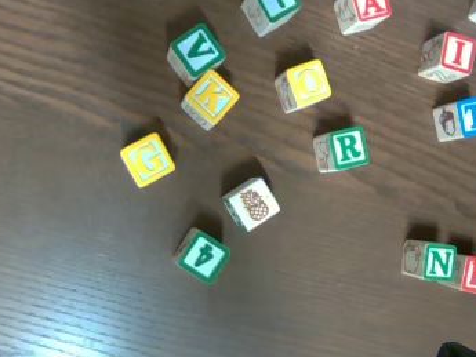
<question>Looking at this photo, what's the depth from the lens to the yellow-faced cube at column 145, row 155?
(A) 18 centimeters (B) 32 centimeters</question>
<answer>B</answer>
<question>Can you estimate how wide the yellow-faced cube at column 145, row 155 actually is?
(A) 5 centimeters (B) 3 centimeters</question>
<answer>B</answer>
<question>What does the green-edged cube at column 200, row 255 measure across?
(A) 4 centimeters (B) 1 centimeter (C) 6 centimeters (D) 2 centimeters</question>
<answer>A</answer>
